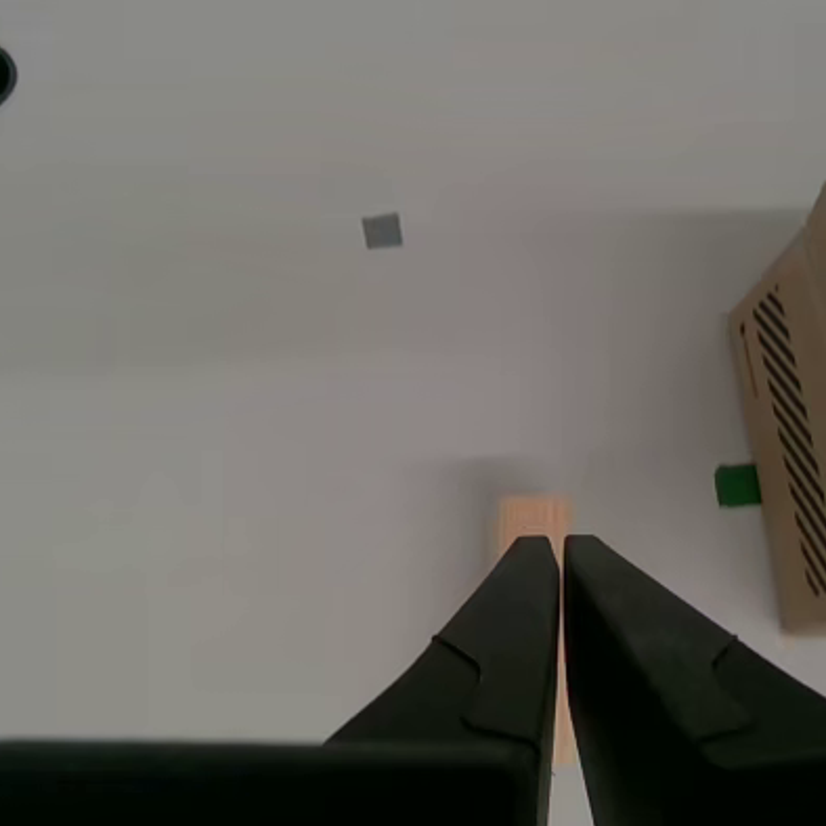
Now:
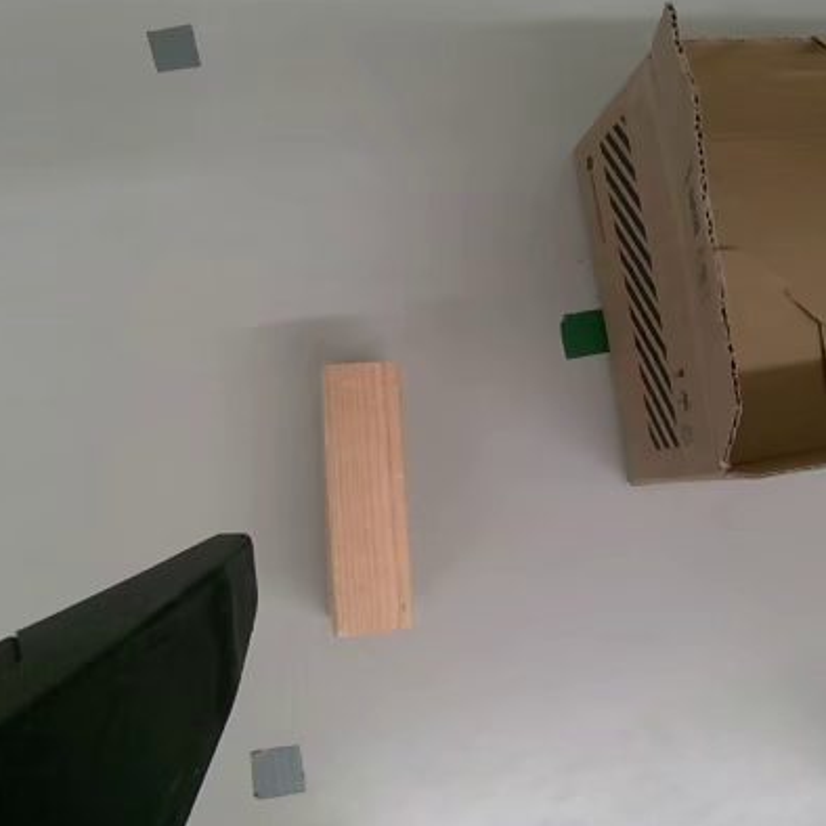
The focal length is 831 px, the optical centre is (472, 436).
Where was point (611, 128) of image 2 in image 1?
[764, 297]
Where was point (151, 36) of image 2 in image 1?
[365, 222]
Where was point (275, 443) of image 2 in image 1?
[446, 570]
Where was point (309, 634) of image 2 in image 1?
hidden
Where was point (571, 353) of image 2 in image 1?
[724, 501]
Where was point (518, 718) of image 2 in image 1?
out of view
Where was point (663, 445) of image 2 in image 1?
[822, 589]
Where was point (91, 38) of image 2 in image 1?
[317, 223]
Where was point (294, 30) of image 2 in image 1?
[482, 217]
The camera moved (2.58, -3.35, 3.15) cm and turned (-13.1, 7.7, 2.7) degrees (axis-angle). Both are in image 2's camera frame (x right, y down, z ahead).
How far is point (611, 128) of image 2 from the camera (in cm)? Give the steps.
In image 1: (764, 297)
Lens distortion: small
With the camera's turn undone = (764, 297) rotated by (13.1, -7.7, -2.7) degrees = (647, 88)
Disparity in y = 88 - 128 = -40 px
Pixels from centre = 88 - 436 = -348 px
Depth = (focal length · move down - pixels from centre · move ahead) / disparity = (831 · (-3.35) - (-348) · 3.15) / (-40) = (-2783.85 - (-1096.2)) / (-40) = -1687.65 / (-40) = 42.2 cm
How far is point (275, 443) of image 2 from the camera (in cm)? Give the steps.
In image 1: (446, 570)
Lens distortion: small
With the camera's turn undone = (446, 570) rotated by (13.1, -7.7, -2.7) degrees = (335, 383)
Disparity in x = 335 - 275 = 60 px
Pixels from centre = 335 - 472 = -137 px
Depth = (focal length · move right - pixels from centre · move ahead) / disparity = (831 · 2.58 - (-137) · 3.15) / 60 = (2143.98 - (-431.55)) / 60 = 2575.53 / 60 = 42.9 cm
